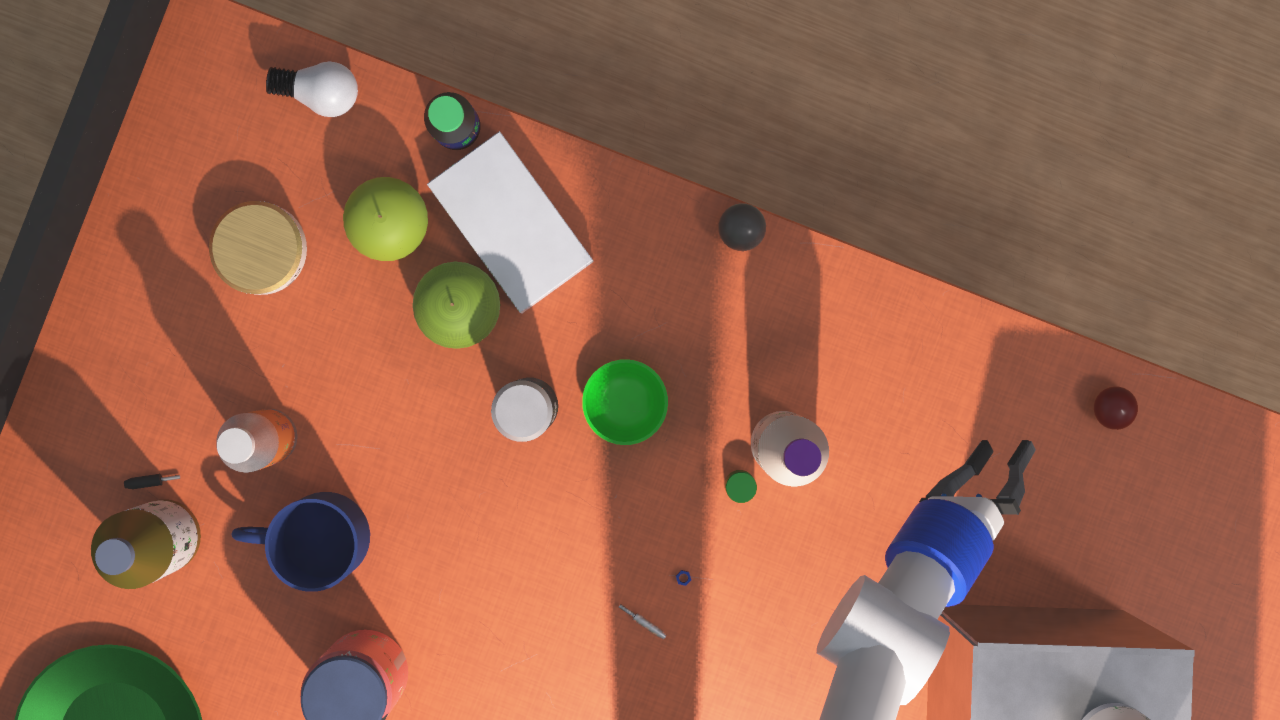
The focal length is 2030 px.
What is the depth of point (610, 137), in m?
2.759
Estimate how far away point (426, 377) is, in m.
1.883
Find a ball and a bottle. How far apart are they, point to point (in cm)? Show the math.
Ball: at (742, 227), depth ≈ 183.8 cm
Bottle: at (790, 448), depth ≈ 165.3 cm
Difference in the image plane ≈ 19.4 cm
Depth difference = 183.8 - 165.3 = 18.5 cm
Distance = √(difference in the image plane² + depth difference²) = √(19.4² + 18.5²) = 26.8 cm
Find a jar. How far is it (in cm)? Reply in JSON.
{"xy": [355, 679], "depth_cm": 173.6}
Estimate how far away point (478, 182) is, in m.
1.846
